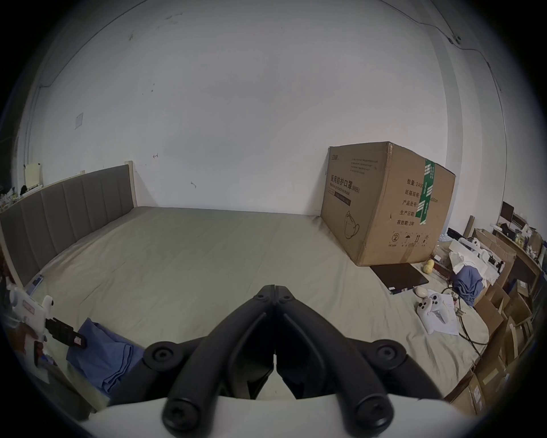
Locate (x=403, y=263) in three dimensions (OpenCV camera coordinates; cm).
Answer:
(63.2, 21.5, 60.3)

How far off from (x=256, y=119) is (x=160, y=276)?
3.262ft

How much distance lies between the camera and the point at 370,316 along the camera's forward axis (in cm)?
35.6

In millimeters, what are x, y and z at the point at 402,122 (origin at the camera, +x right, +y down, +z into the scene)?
(1045, -785, 882)

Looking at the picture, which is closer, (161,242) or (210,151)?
(161,242)

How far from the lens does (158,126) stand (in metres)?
0.87

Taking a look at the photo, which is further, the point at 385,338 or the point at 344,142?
the point at 344,142

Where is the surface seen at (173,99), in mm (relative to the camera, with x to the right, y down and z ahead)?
(-711, -853, 804)

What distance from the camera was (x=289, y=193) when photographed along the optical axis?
1106mm

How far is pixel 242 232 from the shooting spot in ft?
2.61

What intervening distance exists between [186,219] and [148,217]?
0.30 metres

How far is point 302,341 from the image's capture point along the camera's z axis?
6.0 cm

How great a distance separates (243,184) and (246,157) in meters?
0.18

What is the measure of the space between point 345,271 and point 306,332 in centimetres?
57.5

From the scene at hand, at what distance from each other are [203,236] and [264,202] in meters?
0.53

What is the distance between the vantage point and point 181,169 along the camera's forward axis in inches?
39.58

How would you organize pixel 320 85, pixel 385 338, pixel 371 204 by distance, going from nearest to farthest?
pixel 385 338, pixel 371 204, pixel 320 85

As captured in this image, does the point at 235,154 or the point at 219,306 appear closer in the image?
the point at 219,306

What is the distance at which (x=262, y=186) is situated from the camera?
3.548ft

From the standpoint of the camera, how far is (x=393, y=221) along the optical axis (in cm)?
52.0

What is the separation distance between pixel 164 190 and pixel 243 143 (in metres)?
0.69

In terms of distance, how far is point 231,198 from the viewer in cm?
110.1

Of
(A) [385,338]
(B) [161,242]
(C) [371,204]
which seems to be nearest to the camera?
(A) [385,338]
